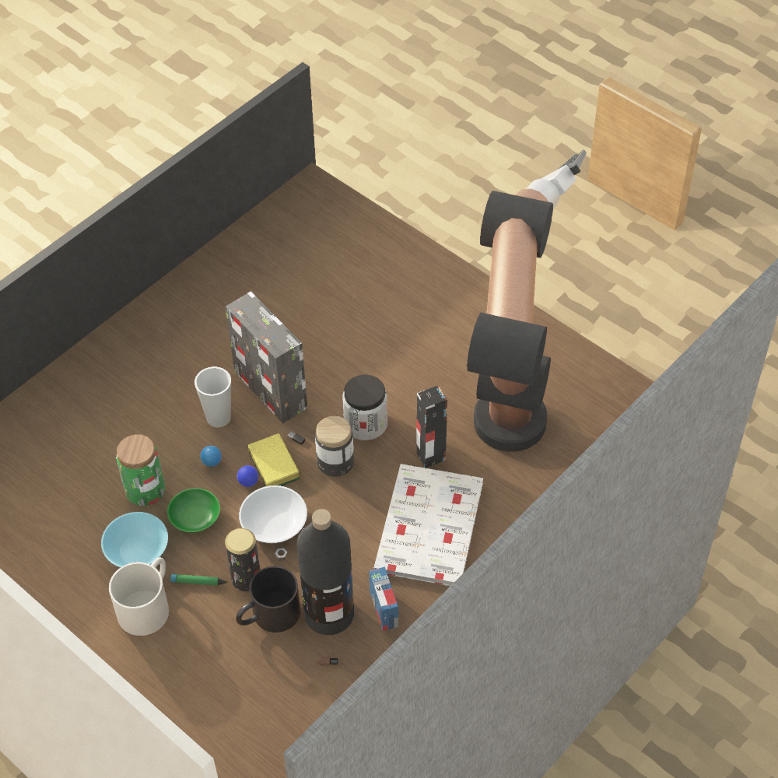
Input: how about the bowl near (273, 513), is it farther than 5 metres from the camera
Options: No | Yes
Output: No
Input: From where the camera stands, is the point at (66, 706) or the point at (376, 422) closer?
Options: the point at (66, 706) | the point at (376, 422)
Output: the point at (66, 706)
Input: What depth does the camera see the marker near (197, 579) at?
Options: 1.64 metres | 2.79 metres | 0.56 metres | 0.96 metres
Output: 2.79 metres
